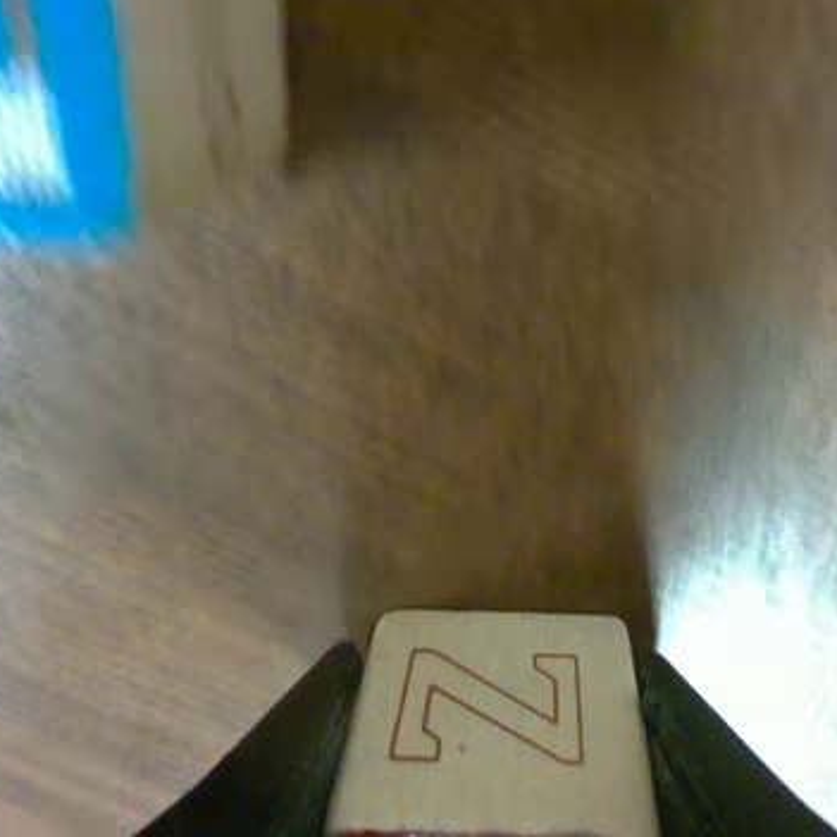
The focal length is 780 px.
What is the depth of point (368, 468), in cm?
8.6
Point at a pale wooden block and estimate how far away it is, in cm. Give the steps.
Pixel: (494, 749)
Endpoints: (354, 722), (641, 724)
Apparent span = √((641 - 354)² + (724 - 722)²) = 287 px
Real span ≈ 2.9 cm
Distance = focal length · real span / apparent span = 780 · 2.9 / 287 = 7.9 cm
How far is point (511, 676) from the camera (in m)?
0.082
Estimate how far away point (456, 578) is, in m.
0.091
